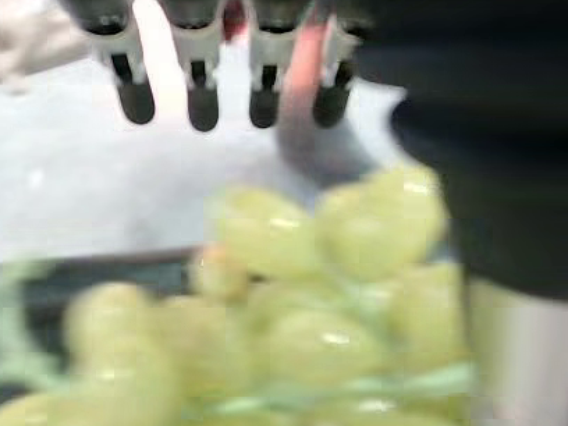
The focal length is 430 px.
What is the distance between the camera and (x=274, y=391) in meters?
0.102

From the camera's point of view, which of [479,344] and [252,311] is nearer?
[479,344]

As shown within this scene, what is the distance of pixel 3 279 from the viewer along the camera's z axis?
6.68 inches

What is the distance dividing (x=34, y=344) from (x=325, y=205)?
0.123 metres

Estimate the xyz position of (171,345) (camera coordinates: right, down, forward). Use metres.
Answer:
(-0.026, 0.030, 0.096)

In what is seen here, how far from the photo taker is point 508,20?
40 mm

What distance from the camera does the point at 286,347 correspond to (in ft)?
0.341

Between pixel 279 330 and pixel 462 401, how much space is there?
4.3cm

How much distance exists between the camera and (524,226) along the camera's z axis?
4.7 centimetres

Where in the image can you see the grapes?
[266,376]

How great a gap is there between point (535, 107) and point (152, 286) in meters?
0.150

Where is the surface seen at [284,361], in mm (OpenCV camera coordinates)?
(0, 35, 103)

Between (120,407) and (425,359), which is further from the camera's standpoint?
(425,359)

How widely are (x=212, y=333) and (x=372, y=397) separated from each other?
39 mm

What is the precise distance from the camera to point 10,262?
0.590 feet

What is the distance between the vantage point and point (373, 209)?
0.382ft

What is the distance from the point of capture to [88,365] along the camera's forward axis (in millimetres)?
85

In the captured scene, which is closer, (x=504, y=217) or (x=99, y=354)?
(x=504, y=217)
